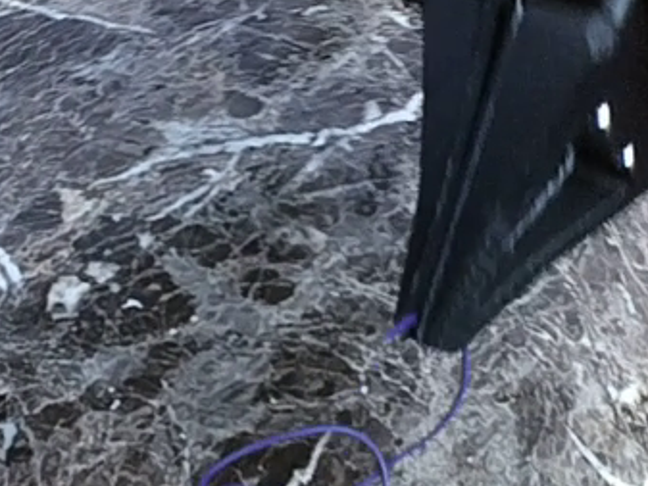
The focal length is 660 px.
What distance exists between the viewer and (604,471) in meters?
0.23

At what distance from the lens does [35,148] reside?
23.2 centimetres

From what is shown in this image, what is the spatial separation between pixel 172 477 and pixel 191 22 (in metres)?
0.20

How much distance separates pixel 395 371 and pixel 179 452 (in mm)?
81

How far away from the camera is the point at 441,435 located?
224 millimetres

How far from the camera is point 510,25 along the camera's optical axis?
125 mm

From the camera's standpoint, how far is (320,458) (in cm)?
20.7

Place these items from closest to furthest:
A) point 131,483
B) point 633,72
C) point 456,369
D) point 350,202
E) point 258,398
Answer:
point 633,72, point 131,483, point 258,398, point 456,369, point 350,202

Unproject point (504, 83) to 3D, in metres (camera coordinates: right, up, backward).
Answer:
(0.037, 0.032, -0.128)

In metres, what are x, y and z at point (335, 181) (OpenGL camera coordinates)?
(0.005, 0.025, -0.266)

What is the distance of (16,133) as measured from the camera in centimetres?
23.3

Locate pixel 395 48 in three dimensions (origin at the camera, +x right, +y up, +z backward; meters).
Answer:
(0.036, 0.096, -0.319)

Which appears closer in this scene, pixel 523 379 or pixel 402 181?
pixel 523 379

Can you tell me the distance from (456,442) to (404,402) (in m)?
0.02

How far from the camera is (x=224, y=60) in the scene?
28.2 cm

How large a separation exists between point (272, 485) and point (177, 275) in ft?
0.26

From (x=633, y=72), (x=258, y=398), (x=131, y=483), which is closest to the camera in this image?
(x=633, y=72)

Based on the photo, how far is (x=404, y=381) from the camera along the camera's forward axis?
0.755 ft

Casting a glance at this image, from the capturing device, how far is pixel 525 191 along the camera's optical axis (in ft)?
0.43

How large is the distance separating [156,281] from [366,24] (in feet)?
0.59

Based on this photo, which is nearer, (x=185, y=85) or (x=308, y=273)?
(x=308, y=273)

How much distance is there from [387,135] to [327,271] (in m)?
0.08

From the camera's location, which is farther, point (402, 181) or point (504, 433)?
point (402, 181)
